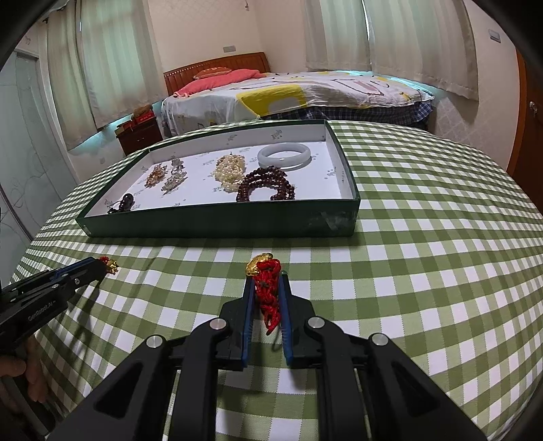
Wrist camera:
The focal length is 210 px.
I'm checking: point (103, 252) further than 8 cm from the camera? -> yes
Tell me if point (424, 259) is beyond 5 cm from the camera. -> yes
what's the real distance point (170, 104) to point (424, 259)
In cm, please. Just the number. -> 199.0
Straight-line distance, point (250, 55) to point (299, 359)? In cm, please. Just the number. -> 309.5
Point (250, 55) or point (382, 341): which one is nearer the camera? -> point (382, 341)
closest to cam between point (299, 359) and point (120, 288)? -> point (299, 359)
